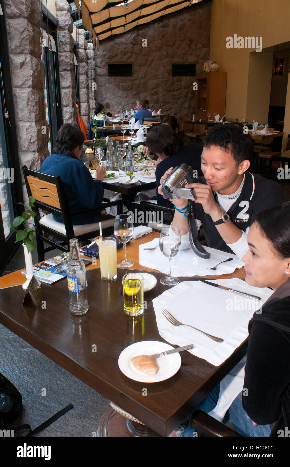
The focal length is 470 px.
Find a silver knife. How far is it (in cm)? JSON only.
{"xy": [230, 289], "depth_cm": 146.6}
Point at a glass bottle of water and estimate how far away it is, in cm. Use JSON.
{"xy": [76, 280], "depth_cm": 135.1}
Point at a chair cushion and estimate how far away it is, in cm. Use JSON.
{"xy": [76, 228], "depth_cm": 275.5}
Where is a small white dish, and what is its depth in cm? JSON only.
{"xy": [149, 349], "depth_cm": 122.8}
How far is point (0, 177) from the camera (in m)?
3.212
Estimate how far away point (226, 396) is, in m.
1.277
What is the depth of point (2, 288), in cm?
153.4
